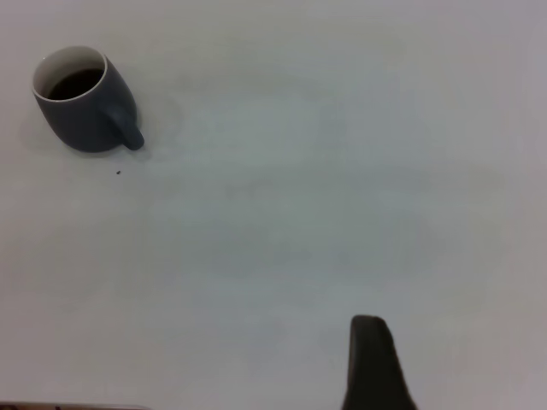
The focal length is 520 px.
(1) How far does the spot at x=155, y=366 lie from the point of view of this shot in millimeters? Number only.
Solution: 477
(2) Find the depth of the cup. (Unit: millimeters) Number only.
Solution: 538
